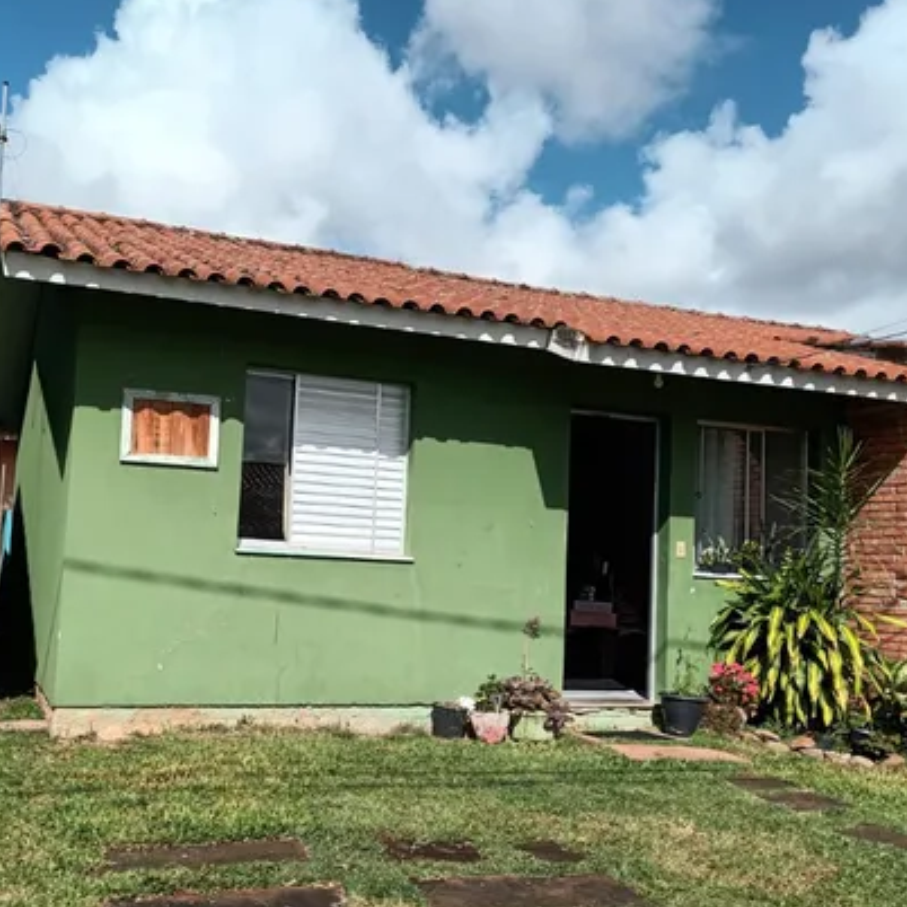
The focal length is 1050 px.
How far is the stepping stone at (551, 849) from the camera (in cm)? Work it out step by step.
Edge pixels: (518, 847), (584, 855)
Real size ≈ 33.2 cm
Size in the image = sqrt((584 - 518)^2 + (855 - 847)^2) = 66 px
Depth = focal length * real size / size in the image = 1050 * 33.2 / 66 = 528.2 cm
